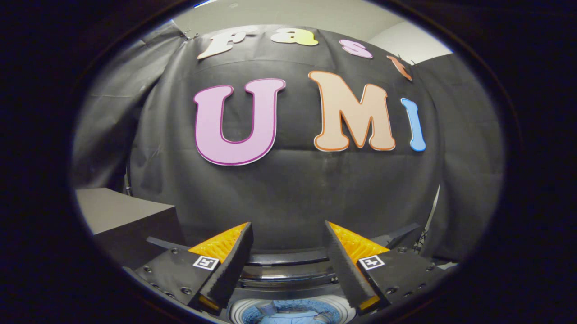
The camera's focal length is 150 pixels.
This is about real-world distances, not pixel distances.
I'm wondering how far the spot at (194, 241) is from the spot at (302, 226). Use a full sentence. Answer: As the crow flies, the spot at (302, 226) to the spot at (194, 241) is 407 millimeters.
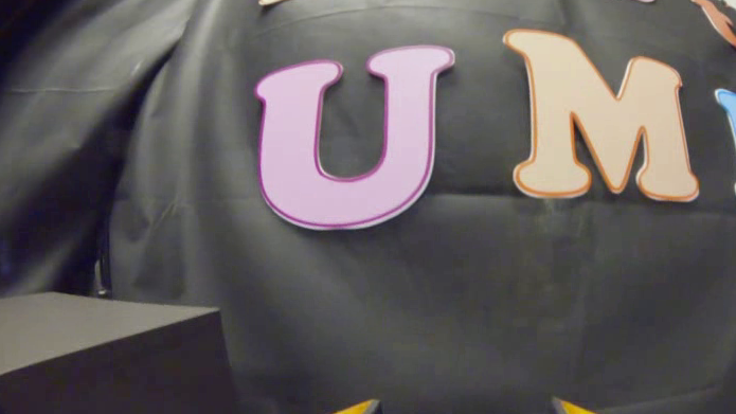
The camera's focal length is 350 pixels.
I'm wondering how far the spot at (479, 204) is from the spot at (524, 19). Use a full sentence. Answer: As the crow flies, the spot at (524, 19) to the spot at (479, 204) is 372 millimeters.
